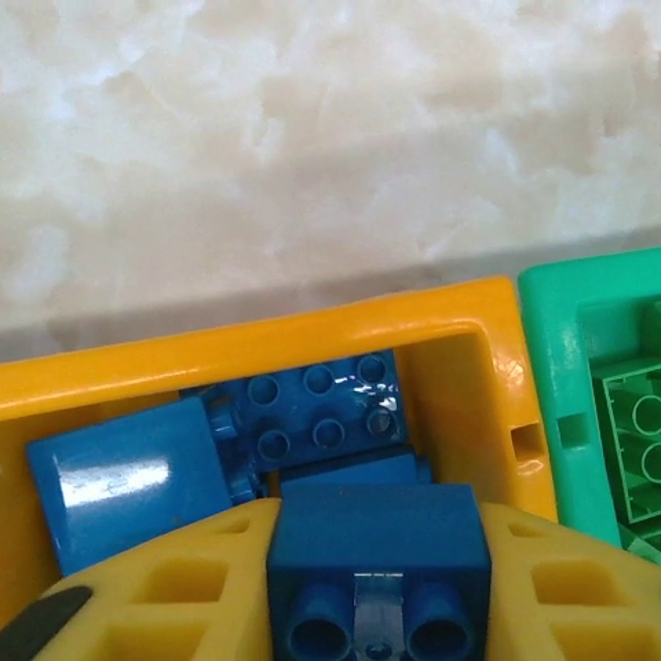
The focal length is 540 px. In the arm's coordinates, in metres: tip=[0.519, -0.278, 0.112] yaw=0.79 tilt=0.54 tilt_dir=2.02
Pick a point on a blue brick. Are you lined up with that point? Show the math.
Blue brick: at (380, 534)
Going straight down, the gripper lands at: (378, 532)
Error right in the picture ≈ -0.004 m
Error up in the picture ≈ 0.005 m
Picture right, in the arm's axes = (cos(yaw), sin(yaw)) = (cos(0.79), sin(0.79)) = (0.704, 0.710)
Picture up, in the arm's axes = (-sin(yaw), cos(yaw)) = (-0.710, 0.704)
Move = error right · picture right + error up · picture up = -0.004 · (0.704, 0.710) + 0.005 · (-0.710, 0.704) = (-0.006, 0.001) m
Target = tip + move = (0.519, -0.278) + (-0.006, 0.001) = (0.513, -0.277) m
Distance to move = √((-0.006)² + 0.001²) = 0.006 m
Lined up (within 0.02 m)? 0.006 < 0.02, so yes
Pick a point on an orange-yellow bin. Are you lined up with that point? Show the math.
Orange-yellow bin: at (493, 361)
Going straight down, the gripper lands at: (378, 532)
Error right in the picture ≈ 0.026 m
Error up in the picture ≈ 0.030 m
Picture right, in the arm's axes = (cos(yaw), sin(yaw)) = (cos(0.79), sin(0.79)) = (0.704, 0.710)
Picture up, in the arm's axes = (-sin(yaw), cos(yaw)) = (-0.710, 0.704)
Move = error right · picture right + error up · picture up = 0.026 · (0.704, 0.710) + 0.030 · (-0.710, 0.704) = (-0.003, 0.040) m
Target = tip + move = (0.519, -0.278) + (-0.003, 0.040) = (0.516, -0.238) m
Distance to move = √((-0.003)² + 0.040²) = 0.040 m
Lined up (within 0.02 m)? 0.040 ≥ 0.02, so no
